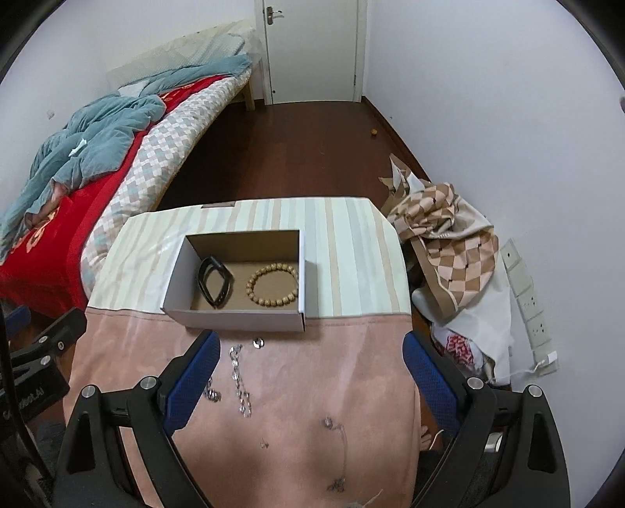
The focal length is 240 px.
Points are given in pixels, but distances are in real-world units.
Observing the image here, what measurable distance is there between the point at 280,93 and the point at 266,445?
8.083 feet

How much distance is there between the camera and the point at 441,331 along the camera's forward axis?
25.01 inches

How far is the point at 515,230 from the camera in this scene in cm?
54.6

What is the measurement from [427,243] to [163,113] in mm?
1187

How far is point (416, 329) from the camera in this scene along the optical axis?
2.460 ft

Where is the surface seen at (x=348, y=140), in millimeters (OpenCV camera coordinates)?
(252, -844, 1456)

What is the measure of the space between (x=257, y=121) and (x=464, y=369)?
206.0 cm

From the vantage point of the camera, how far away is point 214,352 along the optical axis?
0.326 ft

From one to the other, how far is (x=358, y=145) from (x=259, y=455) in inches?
63.51

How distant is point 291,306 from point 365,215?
211mm

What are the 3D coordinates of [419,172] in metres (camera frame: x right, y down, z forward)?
(0.607, -0.522, 1.182)

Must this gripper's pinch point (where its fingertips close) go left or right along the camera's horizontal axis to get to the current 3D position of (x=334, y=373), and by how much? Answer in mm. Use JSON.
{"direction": "right", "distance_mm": 28}

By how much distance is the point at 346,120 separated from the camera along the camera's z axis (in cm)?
166.2

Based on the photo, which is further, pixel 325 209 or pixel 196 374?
pixel 325 209

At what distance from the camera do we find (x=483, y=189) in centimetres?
68.5

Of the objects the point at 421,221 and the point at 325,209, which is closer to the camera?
the point at 325,209

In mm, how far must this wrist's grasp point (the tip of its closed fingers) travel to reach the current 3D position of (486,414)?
97

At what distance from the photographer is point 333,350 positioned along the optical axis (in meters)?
0.297

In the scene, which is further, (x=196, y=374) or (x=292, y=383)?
(x=292, y=383)

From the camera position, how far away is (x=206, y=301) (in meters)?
0.336

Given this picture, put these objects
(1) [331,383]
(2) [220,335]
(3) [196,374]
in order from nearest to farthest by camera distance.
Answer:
1. (3) [196,374]
2. (1) [331,383]
3. (2) [220,335]

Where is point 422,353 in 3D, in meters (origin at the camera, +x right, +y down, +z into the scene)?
(0.046, 0.036, 0.087)

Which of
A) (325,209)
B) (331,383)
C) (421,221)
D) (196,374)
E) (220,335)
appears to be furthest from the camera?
(421,221)

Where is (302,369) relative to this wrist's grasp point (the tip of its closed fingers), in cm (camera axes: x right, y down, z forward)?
(-1.1, 9.4, 15.4)

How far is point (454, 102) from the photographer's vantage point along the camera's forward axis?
703 mm

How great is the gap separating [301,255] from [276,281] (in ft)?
0.265

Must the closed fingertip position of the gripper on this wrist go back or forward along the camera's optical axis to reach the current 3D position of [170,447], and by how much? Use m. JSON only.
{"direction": "back", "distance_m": 0.088}
